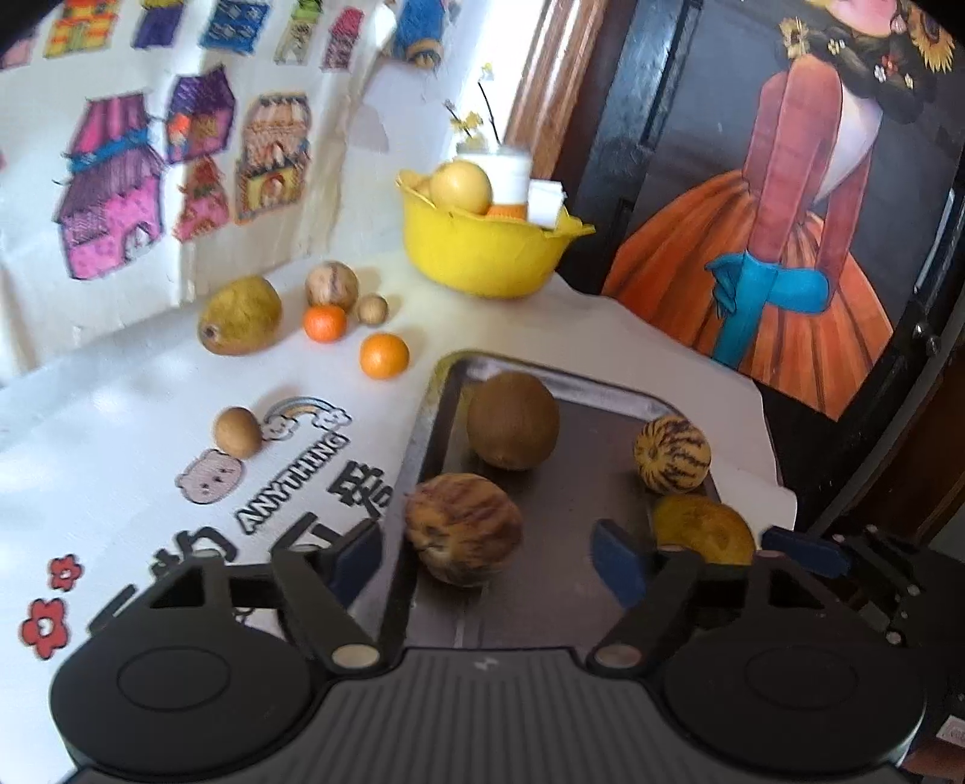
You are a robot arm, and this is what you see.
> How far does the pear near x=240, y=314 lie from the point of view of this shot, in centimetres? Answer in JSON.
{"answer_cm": 26.1}
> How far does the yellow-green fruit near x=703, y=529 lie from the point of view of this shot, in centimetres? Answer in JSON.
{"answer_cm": 20.3}
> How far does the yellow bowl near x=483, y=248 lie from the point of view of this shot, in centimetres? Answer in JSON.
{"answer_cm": 40.1}
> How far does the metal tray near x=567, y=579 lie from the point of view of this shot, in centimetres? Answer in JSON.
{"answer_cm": 21.9}
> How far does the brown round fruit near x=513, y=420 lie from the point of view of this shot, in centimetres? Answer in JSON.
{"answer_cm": 25.3}
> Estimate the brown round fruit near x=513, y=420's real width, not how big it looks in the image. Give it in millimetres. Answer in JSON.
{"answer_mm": 58}
